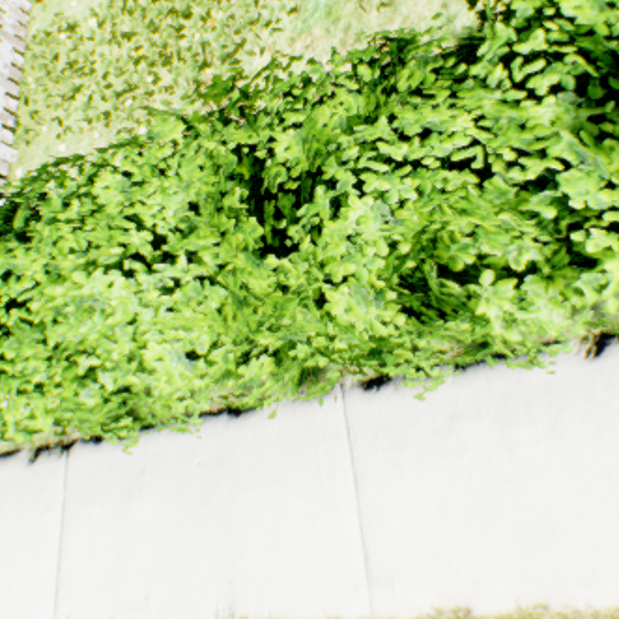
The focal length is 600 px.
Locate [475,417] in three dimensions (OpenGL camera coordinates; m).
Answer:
(0.91, -0.55, -3.36)

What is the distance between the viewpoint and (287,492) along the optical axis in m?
3.81

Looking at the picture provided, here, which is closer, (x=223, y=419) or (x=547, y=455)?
(x=547, y=455)

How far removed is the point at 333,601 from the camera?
3571mm

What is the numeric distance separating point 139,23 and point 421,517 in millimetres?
5013

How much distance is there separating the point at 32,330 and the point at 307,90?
5.32 ft

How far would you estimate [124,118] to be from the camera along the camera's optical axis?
5352mm

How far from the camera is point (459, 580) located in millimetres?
3281

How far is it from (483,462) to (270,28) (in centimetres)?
371

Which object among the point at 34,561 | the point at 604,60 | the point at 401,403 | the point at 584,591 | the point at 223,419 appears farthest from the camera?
the point at 34,561

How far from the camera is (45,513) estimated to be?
467cm

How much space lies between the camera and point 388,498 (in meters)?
3.52

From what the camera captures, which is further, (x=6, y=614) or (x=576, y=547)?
(x=6, y=614)

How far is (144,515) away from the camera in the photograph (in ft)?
14.0

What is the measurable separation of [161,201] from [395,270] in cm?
121

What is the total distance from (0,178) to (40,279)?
12.7 feet

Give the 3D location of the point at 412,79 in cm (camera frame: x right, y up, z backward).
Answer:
(37, 84, -204)

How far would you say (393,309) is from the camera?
8.98ft

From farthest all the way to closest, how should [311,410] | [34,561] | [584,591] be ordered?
[34,561] > [311,410] > [584,591]

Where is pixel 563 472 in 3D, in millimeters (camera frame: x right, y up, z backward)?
(1273, -774, -3124)

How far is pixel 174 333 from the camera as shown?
2401 millimetres

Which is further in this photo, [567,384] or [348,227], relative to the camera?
[567,384]

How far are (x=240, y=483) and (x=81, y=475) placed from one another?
1.33 meters
